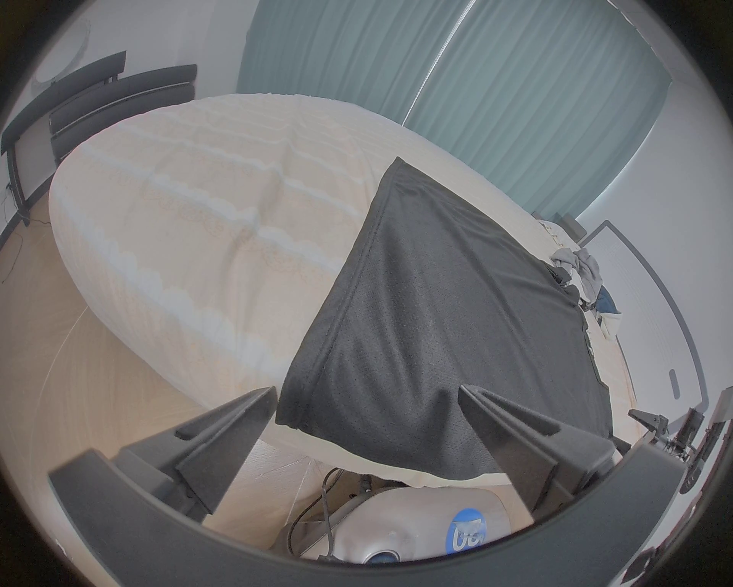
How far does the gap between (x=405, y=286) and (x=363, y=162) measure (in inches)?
8.74

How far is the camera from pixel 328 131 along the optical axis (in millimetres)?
317

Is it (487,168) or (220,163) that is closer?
(220,163)

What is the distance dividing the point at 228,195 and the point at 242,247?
0.200ft

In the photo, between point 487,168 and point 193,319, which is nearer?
point 193,319

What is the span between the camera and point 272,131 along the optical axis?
0.772 feet

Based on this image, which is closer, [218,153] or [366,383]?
[366,383]

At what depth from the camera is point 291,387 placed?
0.088m

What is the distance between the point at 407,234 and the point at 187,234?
181mm

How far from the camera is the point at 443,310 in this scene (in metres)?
0.145

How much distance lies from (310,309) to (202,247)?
8.2cm

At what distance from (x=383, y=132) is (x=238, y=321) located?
683 mm

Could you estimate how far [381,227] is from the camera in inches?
7.04

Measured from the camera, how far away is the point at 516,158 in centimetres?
112.6

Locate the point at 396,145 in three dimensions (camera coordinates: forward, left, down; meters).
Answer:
(0.456, -0.087, -0.402)

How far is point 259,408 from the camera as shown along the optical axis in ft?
0.242

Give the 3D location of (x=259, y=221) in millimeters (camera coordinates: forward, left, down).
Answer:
(130, 78, -53)

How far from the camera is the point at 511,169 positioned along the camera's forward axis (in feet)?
3.926

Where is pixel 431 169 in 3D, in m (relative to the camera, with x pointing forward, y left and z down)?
(0.425, -0.164, -0.306)

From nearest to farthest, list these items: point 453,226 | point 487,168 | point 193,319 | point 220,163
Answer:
1. point 193,319
2. point 220,163
3. point 453,226
4. point 487,168

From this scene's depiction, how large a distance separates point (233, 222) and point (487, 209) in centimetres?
53.7

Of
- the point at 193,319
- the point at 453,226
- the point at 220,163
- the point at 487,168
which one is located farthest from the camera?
the point at 487,168

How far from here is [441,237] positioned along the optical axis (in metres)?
0.212
